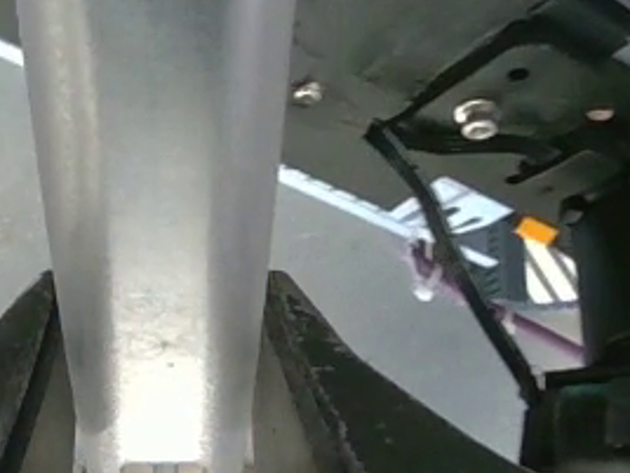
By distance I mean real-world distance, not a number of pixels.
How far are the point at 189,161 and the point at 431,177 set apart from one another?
0.901 feet

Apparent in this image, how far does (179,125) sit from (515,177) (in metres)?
0.282

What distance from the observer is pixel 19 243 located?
16.97 inches

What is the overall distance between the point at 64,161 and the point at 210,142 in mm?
14

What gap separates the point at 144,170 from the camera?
95 mm

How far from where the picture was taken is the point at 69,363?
0.119m

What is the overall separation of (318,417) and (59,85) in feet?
0.122

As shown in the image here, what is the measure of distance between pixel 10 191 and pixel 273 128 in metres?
0.321

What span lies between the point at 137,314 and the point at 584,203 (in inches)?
10.51

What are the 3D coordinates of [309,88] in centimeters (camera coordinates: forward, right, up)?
(32.9, -0.3, 4.8)

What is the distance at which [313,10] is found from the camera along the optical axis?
0.302m

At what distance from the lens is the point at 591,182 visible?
1.152 feet

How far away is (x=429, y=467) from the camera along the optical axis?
80 mm

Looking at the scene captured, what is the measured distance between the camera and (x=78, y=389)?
12.2 centimetres

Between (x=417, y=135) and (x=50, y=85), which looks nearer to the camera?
(x=50, y=85)

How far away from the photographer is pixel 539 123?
0.337 meters

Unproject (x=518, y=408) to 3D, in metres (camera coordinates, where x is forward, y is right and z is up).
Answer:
(0.556, 0.103, -0.088)

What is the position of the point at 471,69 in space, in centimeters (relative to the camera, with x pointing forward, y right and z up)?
(31.5, 4.6, 5.1)

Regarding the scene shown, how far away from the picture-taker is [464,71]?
317 mm
